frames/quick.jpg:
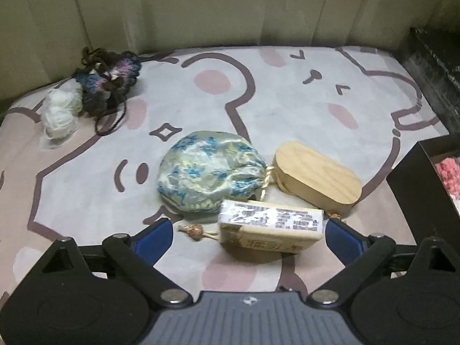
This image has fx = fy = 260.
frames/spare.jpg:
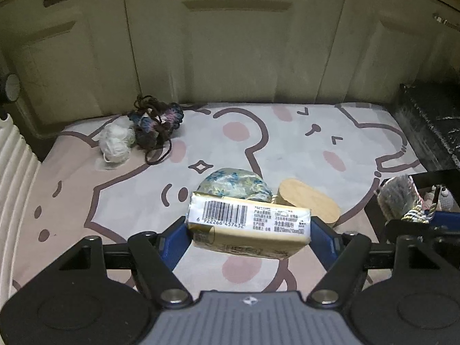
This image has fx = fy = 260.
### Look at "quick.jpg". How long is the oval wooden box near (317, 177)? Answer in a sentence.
Judging from the image, the oval wooden box near (317, 177) is about 91 millimeters long.

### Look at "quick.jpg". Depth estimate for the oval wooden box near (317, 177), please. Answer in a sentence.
The camera sees the oval wooden box near (317, 177) at a depth of 234 millimeters.

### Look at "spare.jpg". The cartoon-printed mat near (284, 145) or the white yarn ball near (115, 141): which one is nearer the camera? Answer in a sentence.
Checking the cartoon-printed mat near (284, 145) against the white yarn ball near (115, 141), the one with less depth is the white yarn ball.

